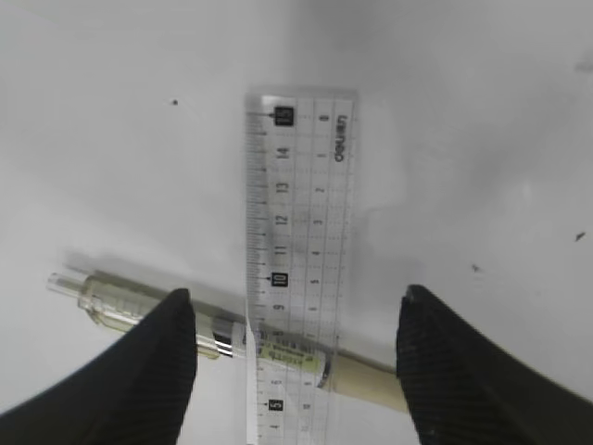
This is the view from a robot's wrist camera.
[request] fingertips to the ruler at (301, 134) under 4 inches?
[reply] Yep
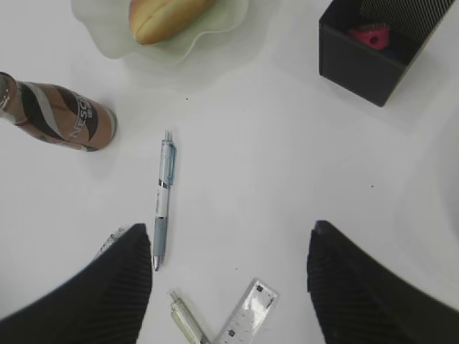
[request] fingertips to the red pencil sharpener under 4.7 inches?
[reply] Nope
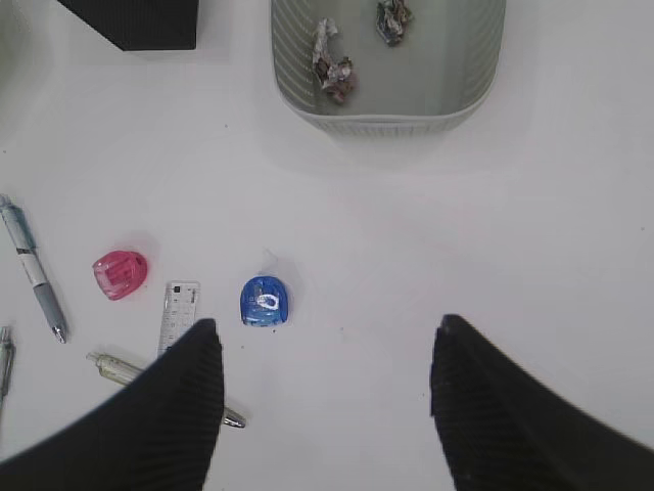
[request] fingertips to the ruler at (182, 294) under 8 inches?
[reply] Nope
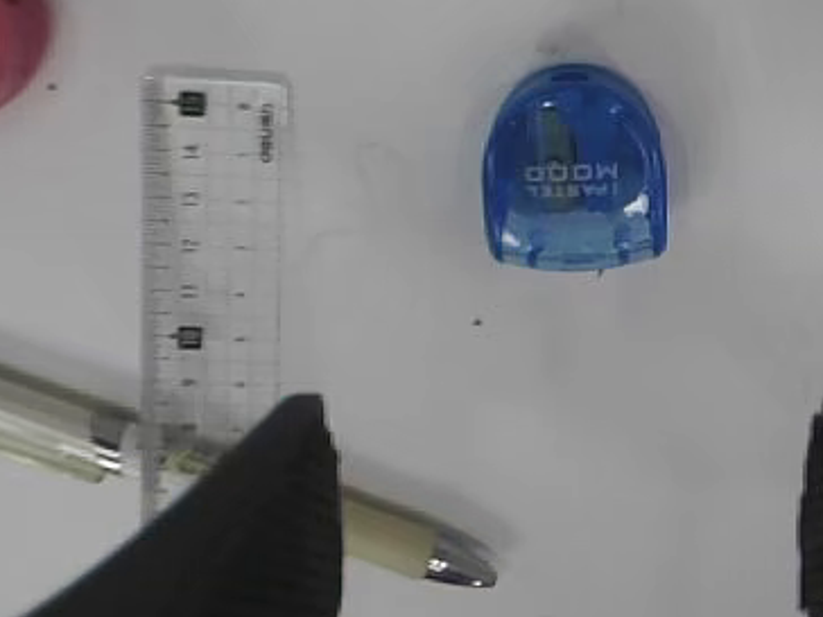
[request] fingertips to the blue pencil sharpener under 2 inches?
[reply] Nope
